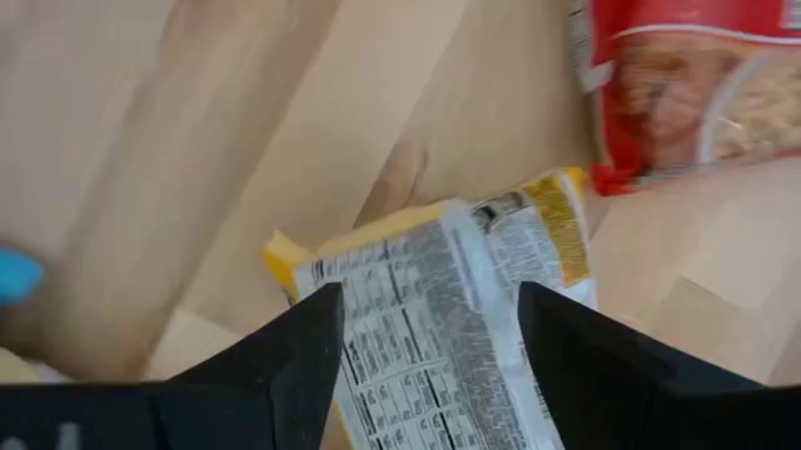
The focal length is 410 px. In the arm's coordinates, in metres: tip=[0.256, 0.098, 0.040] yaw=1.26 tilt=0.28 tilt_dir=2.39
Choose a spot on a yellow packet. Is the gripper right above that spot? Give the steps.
Yellow packet: pixel (501, 251)
Spot straight below the gripper: (428, 285)
Offset right in the picture ≈ 0.022 m
Offset up in the picture ≈ 0.009 m
Picture right, in the arm's axes = (cos(yaw), sin(yaw)) = (cos(1.26), sin(1.26)) = (0.306, 0.952)
Picture up, in the arm's axes = (-sin(yaw), cos(yaw)) = (-0.952, 0.306)
Move = offset right · picture right + offset up · picture up = 0.022 · (0.306, 0.952) + 0.009 · (-0.952, 0.306) = (-0.002, 0.024) m
Target = tip + move = (0.256, 0.098) + (-0.002, 0.024) = (0.254, 0.122) m
Distance to move = √((-0.002)² + 0.024²) = 0.024 m
Lined up (within 0.02 m)? 0.024 ≥ 0.02, so no
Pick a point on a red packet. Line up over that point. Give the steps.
Red packet: pixel (701, 88)
Spot straight below the gripper: (428, 285)
Offset right in the picture ≈ 0.089 m
Offset up in the picture ≈ 0.061 m
Picture right, in the arm's axes = (cos(yaw), sin(yaw)) = (cos(1.26), sin(1.26)) = (0.306, 0.952)
Picture up, in the arm's axes = (-sin(yaw), cos(yaw)) = (-0.952, 0.306)
Move = offset right · picture right + offset up · picture up = 0.089 · (0.306, 0.952) + 0.061 · (-0.952, 0.306) = (-0.031, 0.103) m
Target = tip + move = (0.256, 0.098) + (-0.031, 0.103) = (0.225, 0.201) m
Distance to move = √((-0.031)² + 0.103²) = 0.108 m
Lined up before moving (within 0.02 m)? 0.108 ≥ 0.02, so no
